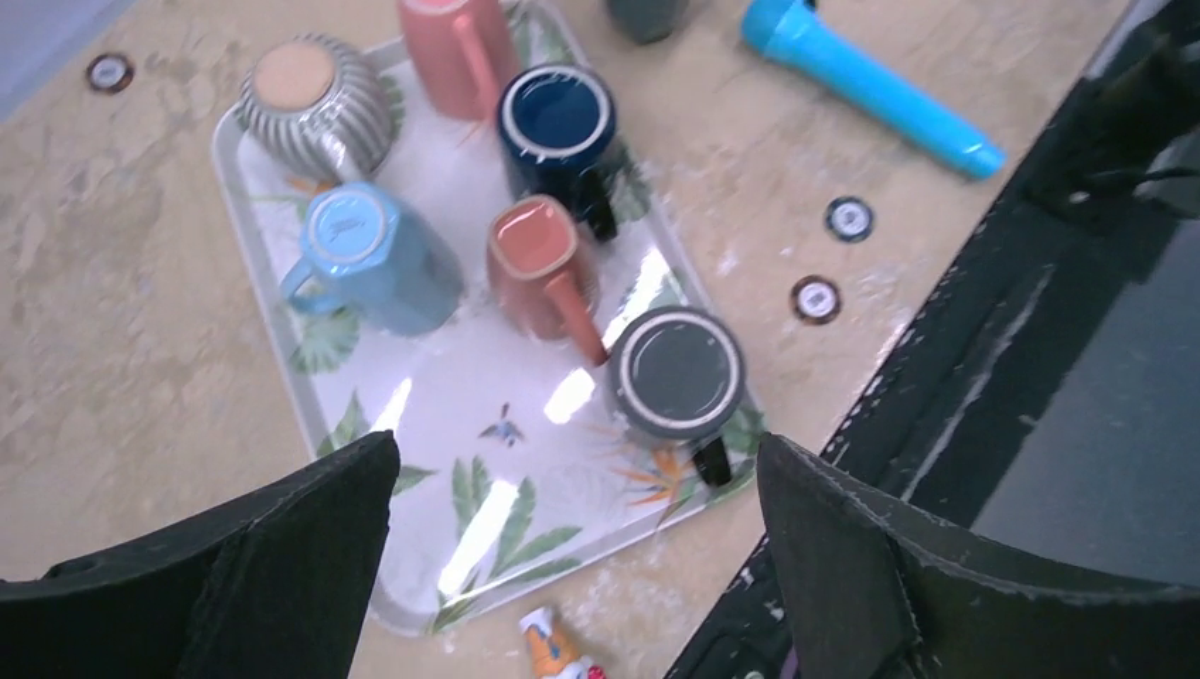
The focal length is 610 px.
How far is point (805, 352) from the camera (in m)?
0.461
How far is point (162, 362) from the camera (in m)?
0.463
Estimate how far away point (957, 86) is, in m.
0.508
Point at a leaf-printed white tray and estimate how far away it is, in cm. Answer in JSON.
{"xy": [467, 410], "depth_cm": 44.8}
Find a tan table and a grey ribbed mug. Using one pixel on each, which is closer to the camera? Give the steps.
Tan table: pixel (113, 326), depth ≈ 47.0 cm
Grey ribbed mug: pixel (314, 96), depth ≈ 41.8 cm
Depths: 41.8 < 47.0
Closer: grey ribbed mug
